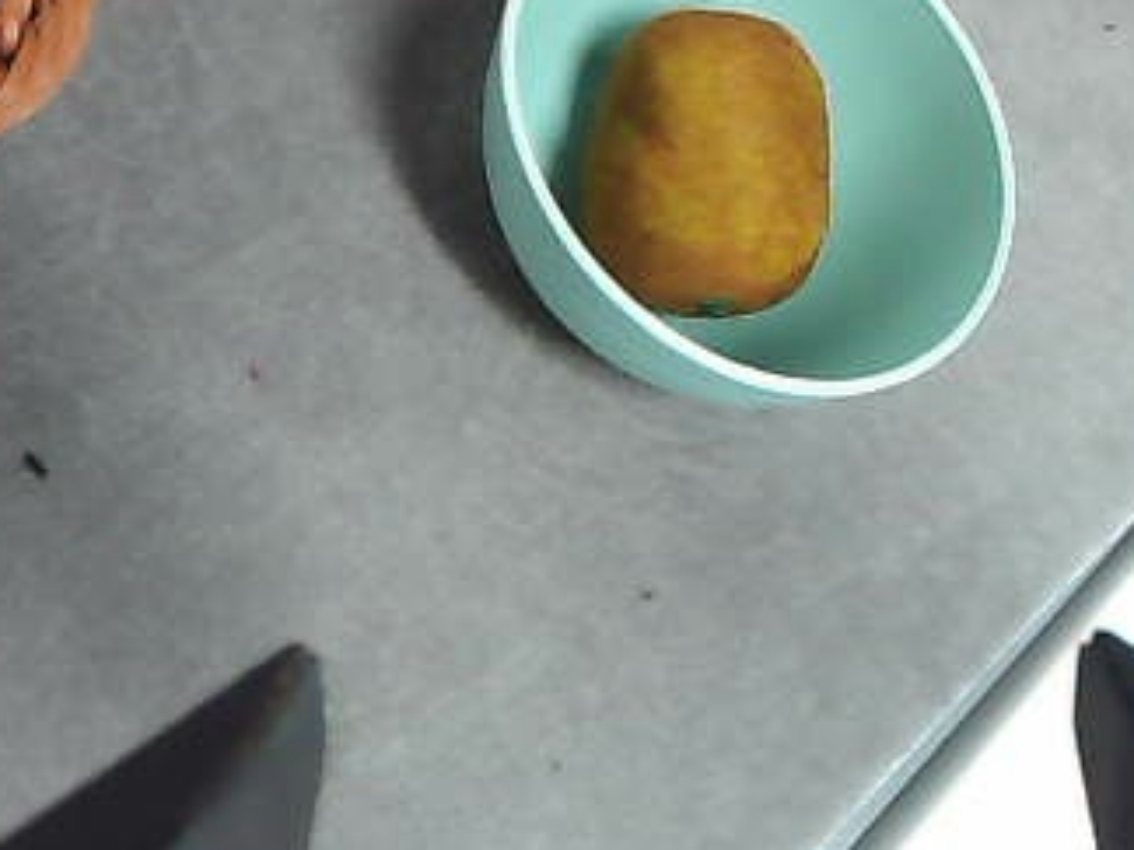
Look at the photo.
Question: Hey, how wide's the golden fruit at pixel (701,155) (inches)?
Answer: Maybe 2.1 inches.

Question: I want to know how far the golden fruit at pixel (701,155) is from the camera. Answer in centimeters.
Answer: Maybe 32.9 centimeters.

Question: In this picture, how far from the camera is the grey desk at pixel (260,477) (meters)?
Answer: 0.305 meters.

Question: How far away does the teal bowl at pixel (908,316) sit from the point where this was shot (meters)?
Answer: The teal bowl at pixel (908,316) sits about 0.347 meters away.

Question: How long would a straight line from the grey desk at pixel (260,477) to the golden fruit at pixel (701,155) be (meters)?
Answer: They're about 0.109 meters apart.

